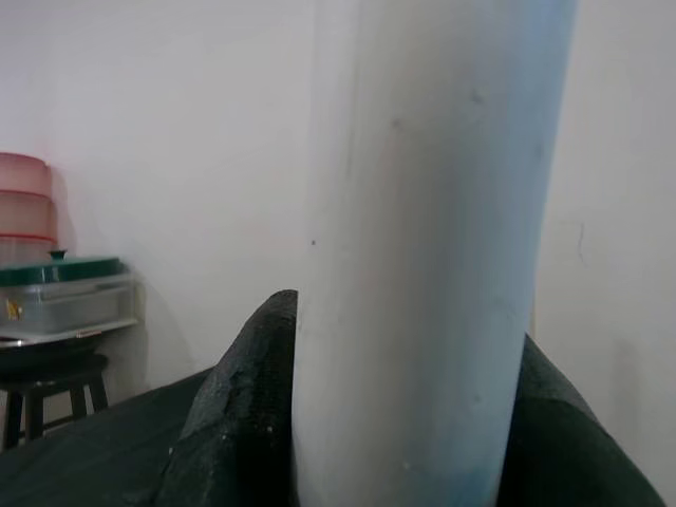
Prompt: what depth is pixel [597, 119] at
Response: roughly 0.773 metres

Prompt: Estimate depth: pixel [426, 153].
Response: roughly 0.056 metres

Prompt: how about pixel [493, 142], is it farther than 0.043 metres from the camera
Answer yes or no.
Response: yes

